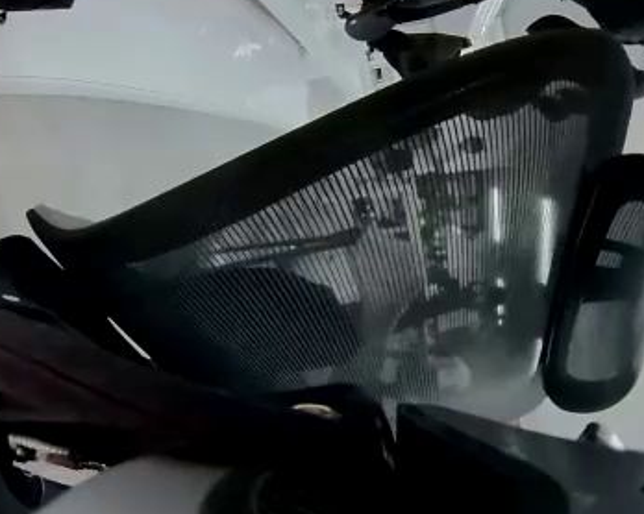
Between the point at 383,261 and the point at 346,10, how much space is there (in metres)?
0.490

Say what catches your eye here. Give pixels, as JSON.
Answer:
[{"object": "bag", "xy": [36, 350]}]

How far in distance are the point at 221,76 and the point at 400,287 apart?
3.777ft

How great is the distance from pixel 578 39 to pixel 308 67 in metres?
1.996

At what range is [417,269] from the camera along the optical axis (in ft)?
0.692

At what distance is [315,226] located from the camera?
0.189 m

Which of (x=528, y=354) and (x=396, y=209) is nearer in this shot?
(x=396, y=209)

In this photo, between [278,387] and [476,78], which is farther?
[278,387]

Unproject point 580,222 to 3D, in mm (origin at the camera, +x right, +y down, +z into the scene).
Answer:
(238, -36, 192)

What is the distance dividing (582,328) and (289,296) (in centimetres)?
34.2

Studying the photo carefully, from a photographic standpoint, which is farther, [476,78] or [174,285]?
[174,285]

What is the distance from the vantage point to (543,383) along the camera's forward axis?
1.012 feet

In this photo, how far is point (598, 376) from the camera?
0.792 ft

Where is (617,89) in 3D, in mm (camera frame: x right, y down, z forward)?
(215, -136, 121)

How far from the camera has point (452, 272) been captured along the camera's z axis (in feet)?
0.703

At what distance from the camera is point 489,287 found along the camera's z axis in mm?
226

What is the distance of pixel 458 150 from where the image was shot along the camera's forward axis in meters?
0.161

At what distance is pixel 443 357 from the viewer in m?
0.270
